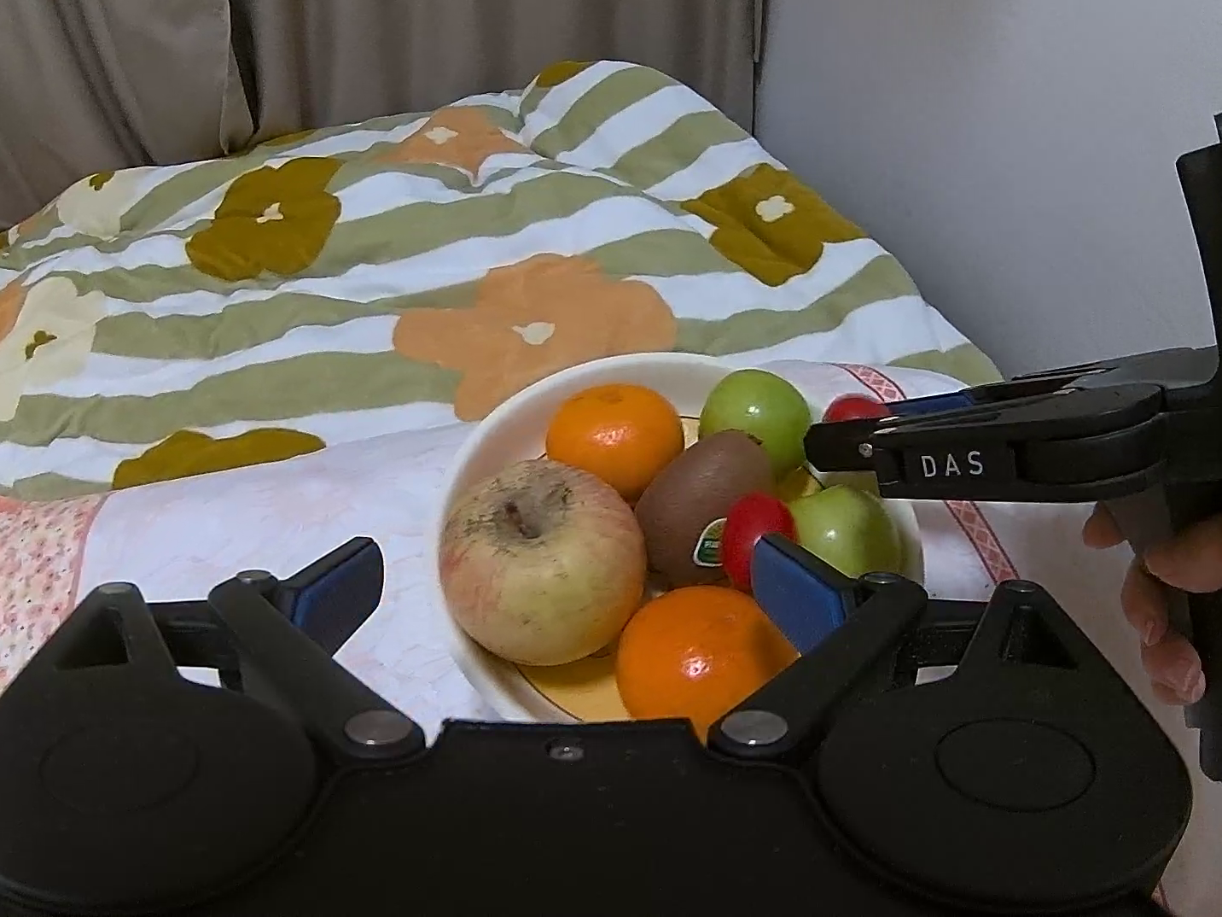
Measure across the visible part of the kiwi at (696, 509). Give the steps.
Actual size ≈ 6.1 cm
Endpoints: (660, 576), (740, 431)
Size in the image = √((740 - 660)² + (576 - 431)²) = 166 px
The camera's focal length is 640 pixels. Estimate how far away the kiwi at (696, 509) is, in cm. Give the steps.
Depth = focal length × actual size / size in the image = 640 × 6.1 / 166 = 23.5 cm
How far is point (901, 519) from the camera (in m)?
0.228
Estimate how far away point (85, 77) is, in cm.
83.8
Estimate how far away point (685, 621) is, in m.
0.187
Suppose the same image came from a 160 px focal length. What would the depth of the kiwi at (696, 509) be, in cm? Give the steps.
Depth = focal length × actual size / size in the image = 160 × 6.1 / 166 = 5.9 cm
